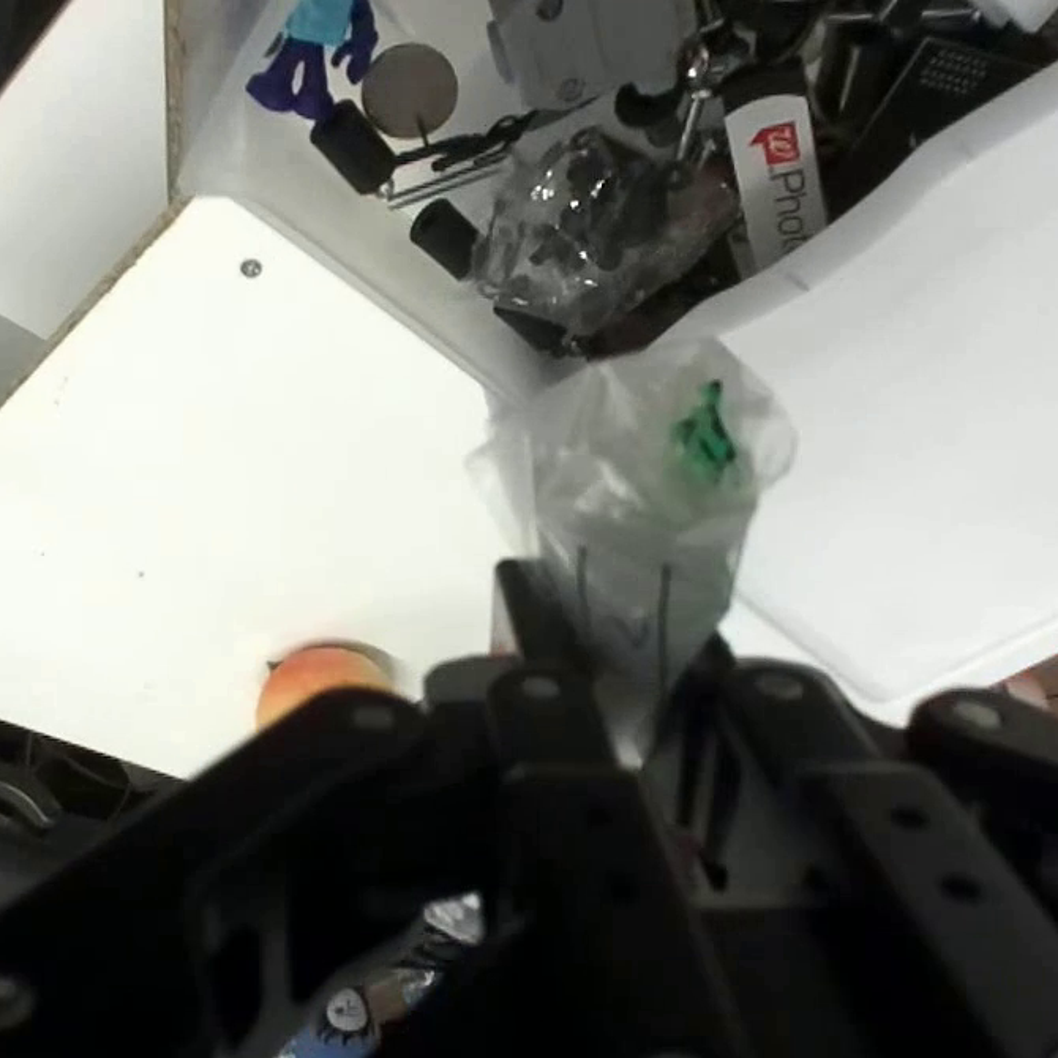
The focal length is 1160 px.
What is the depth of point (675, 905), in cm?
8.6
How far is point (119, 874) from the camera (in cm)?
9.6
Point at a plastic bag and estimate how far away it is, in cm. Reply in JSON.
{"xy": [668, 490], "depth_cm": 14.7}
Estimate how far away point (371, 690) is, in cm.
12.2
